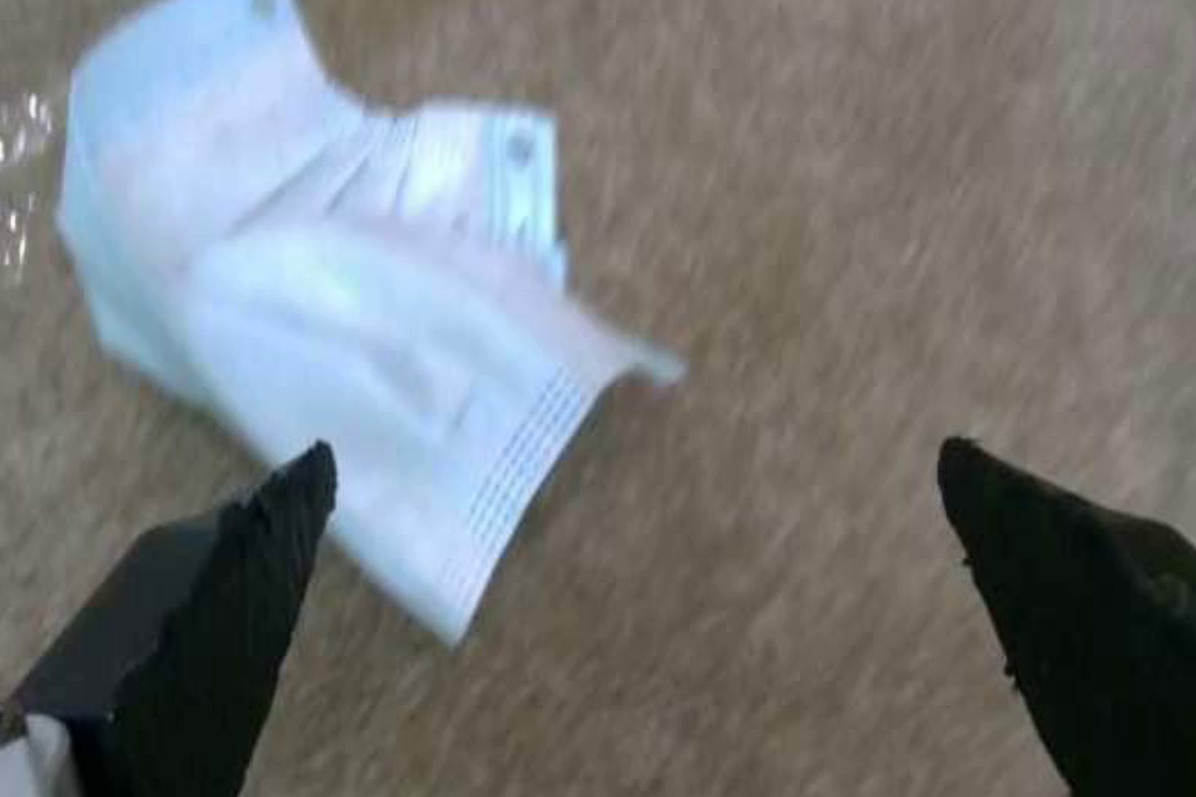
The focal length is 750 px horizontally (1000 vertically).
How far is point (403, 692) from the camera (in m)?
0.14
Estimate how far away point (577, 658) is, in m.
0.15
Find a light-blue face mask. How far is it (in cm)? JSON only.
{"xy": [317, 263], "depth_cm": 14.5}
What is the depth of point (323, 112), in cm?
18.6
